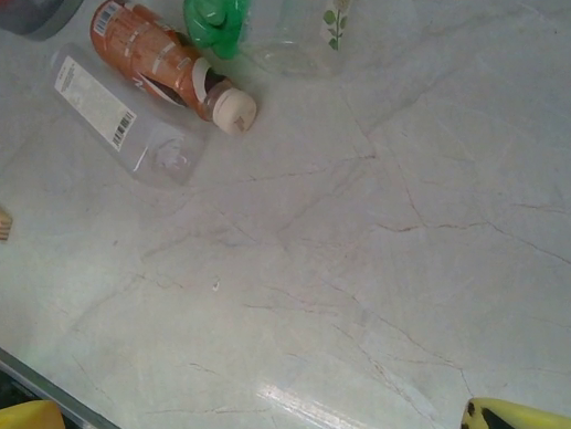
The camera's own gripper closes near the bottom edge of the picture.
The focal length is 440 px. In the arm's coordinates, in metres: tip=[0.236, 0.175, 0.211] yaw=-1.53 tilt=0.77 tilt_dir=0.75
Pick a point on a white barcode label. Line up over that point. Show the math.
White barcode label: at (101, 24)
Spot straight below the gripper: (439, 343)
Error right in the picture ≈ -0.236 m
Error up in the picture ≈ 0.257 m
Picture right, in the arm's axes = (cos(yaw), sin(yaw)) = (cos(-1.53), sin(-1.53)) = (0.041, -0.999)
Picture up, in the arm's axes = (-sin(yaw), cos(yaw)) = (0.999, 0.041)
Move = error right × picture right + error up × picture up = -0.236 × (0.041, -0.999) + 0.257 × (0.999, 0.041) = (0.247, 0.246) m
Goal = tip + move = (0.236, 0.175) + (0.247, 0.246) = (0.483, 0.421) m
Distance to move = √(0.247² + 0.246²) = 0.349 m
Lined up before moving (within 0.02 m)? 0.349 ≥ 0.02, so no
